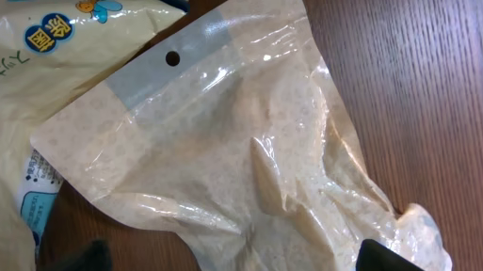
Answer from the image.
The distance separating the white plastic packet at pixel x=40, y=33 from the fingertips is thirteen centimetres.
